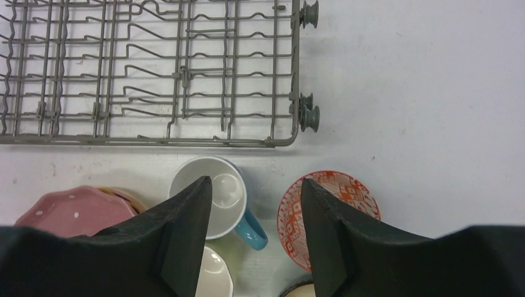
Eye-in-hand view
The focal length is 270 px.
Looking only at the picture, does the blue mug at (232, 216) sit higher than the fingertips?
no

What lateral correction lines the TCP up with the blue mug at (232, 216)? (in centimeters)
left 2.6

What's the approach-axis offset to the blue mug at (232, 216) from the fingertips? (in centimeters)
4.3

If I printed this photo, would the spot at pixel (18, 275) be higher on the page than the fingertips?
no

